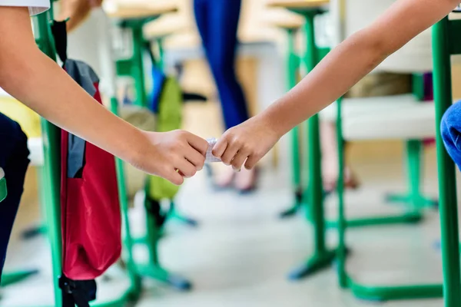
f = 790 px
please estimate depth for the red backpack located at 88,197 ~142 cm
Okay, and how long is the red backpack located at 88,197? ~39 cm
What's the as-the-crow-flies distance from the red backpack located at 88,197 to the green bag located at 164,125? ~82 cm
